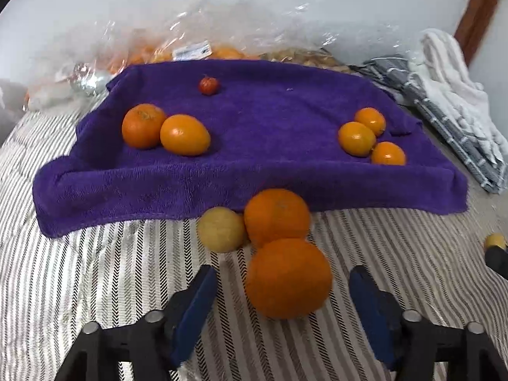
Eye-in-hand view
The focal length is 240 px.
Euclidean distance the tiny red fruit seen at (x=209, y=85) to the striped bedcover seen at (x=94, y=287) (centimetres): 22.7
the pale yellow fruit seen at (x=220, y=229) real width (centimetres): 2.7
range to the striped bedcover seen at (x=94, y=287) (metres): 0.101
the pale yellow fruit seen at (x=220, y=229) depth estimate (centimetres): 12.3
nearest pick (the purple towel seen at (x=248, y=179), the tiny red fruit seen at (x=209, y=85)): purple towel
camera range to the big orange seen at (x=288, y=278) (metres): 0.097
